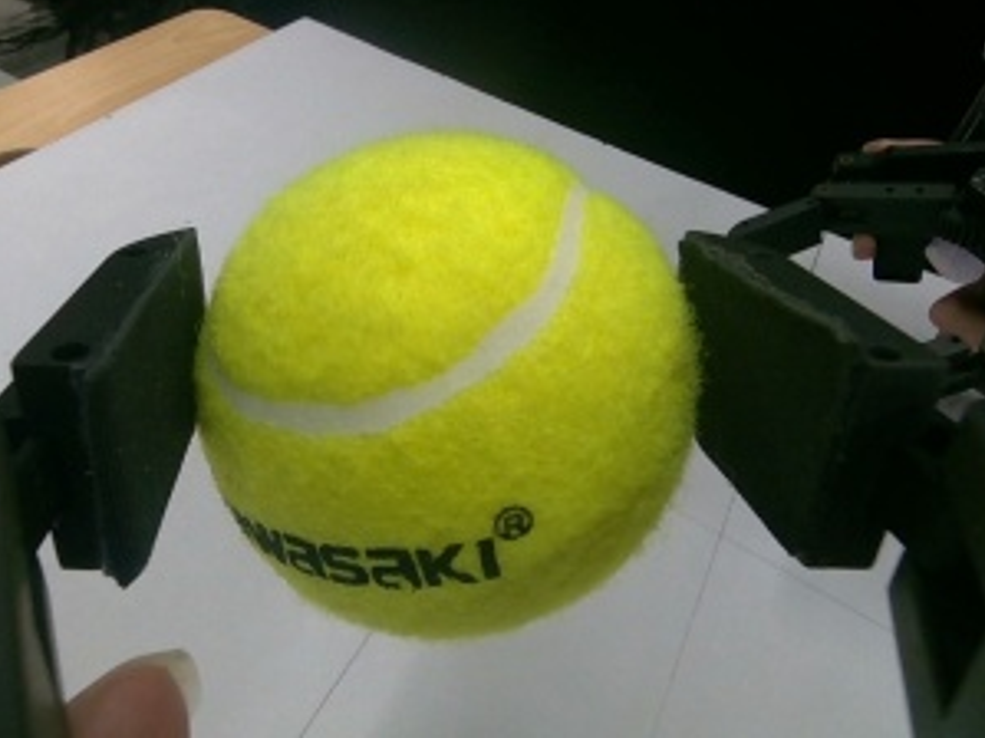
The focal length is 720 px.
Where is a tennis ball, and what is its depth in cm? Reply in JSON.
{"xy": [446, 377], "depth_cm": 6.4}
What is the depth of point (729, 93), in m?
0.982
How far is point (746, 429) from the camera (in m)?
0.088
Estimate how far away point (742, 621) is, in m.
0.259
